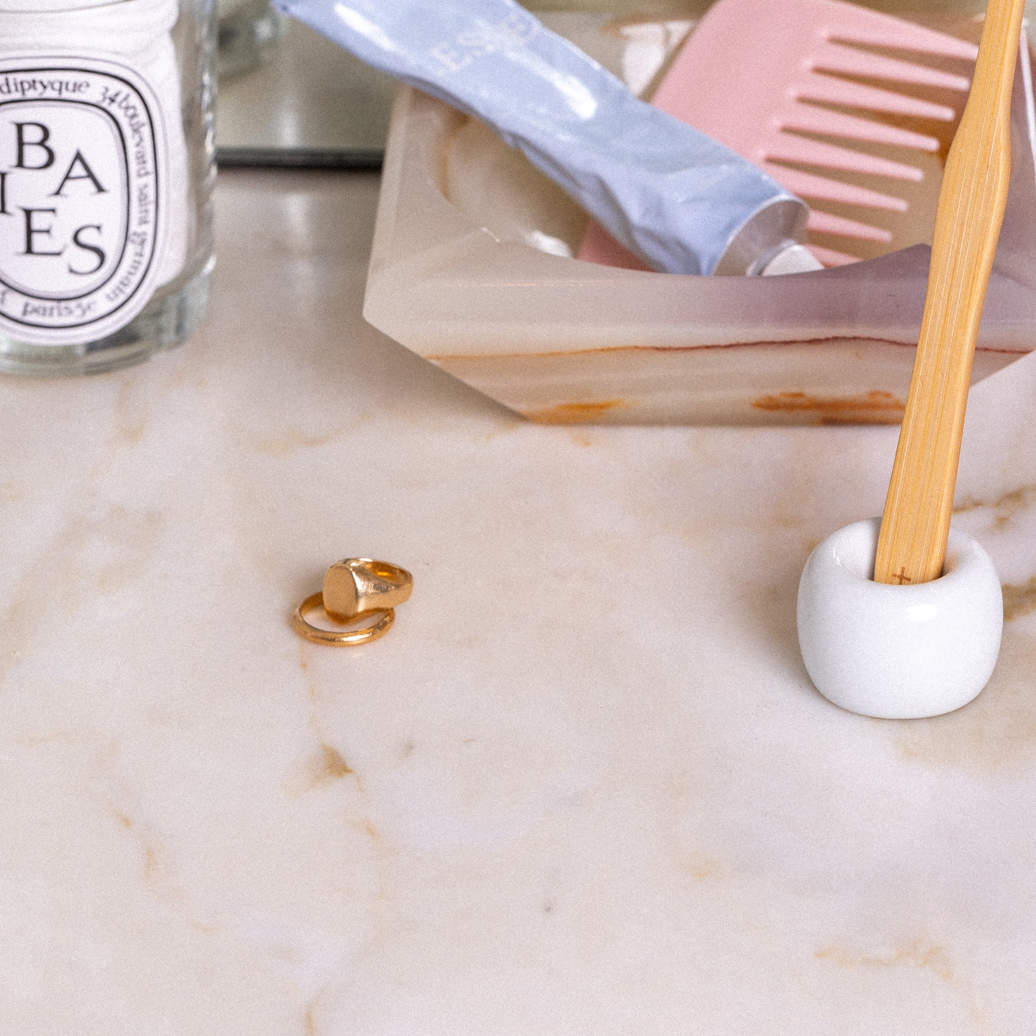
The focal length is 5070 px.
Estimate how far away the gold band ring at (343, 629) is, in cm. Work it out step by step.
Endpoints: (295, 609), (388, 630)
Real size ≈ 1.9 cm
Size in pixels = √((388 - 295)² + (630 - 609)²) = 95 px
Distance = focal length · real size / size in pixels = 5070 · 1.9 / 95 = 101.4 cm
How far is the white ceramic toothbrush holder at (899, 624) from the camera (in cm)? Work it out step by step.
Endpoints: (797, 619), (1002, 619)
Real size ≈ 3.9 cm
Size in pixels = 1002 - 797 = 205 px
Distance = focal length · real size / size in pixels = 5070 · 3.9 / 205 = 96.5 cm
